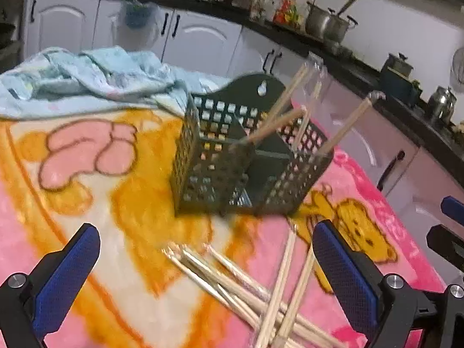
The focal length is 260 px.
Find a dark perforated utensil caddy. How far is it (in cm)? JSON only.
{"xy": [220, 174], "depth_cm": 27.8}
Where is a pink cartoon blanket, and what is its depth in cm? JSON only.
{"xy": [142, 338], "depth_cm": 17.5}
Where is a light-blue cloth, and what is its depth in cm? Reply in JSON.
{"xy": [55, 83], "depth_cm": 40.7}
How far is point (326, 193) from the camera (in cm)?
42.1
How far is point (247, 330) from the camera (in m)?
0.202
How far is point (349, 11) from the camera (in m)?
1.256
